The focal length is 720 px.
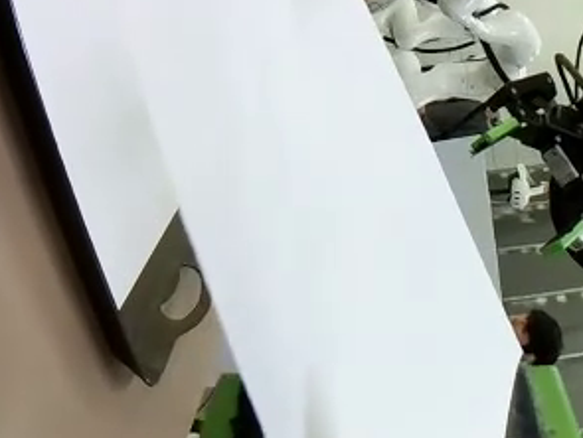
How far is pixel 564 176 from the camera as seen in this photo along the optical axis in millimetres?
527

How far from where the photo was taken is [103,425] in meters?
0.53

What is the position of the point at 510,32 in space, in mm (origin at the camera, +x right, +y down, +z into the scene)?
(614, -527, 1896)

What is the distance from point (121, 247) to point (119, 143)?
91mm

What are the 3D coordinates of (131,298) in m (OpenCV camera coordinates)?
(-0.137, 0.068, 0.595)

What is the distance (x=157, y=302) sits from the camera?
647 mm

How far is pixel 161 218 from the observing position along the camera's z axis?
678mm

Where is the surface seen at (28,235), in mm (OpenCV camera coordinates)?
(-179, 13, 463)

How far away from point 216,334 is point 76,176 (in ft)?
1.08

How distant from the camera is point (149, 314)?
0.63 m

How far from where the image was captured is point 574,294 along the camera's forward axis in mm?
4843

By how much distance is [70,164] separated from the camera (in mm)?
520

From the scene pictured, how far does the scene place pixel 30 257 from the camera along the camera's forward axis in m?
0.46

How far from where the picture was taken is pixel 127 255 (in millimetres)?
598
